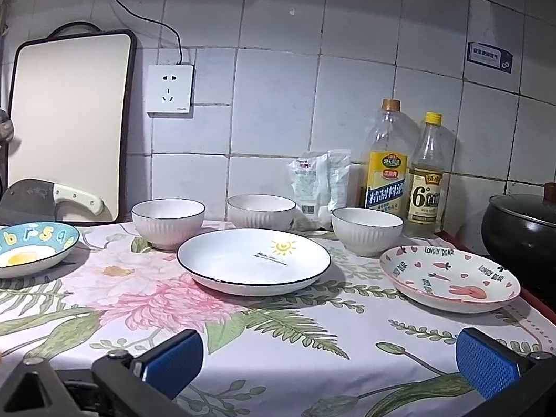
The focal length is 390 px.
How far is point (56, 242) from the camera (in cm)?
51.9
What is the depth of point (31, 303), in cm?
36.5
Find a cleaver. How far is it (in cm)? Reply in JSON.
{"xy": [29, 199], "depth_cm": 58.0}
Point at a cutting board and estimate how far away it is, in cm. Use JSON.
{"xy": [70, 95], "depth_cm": 57.3}
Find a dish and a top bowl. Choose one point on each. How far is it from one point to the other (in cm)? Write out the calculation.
Dish: pixel (230, 261), depth: about 54.1 cm
Top bowl: pixel (256, 214), depth: about 60.8 cm
Offset across the image: about 7.6 cm
Depth offset = 60.8 - 54.1 = 6.7 cm
Straight-line distance = sqrt(offset across the image^2 + depth offset^2) = sqrt(7.6^2 + 6.7^2) = 10.1 cm
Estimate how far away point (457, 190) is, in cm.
80.9
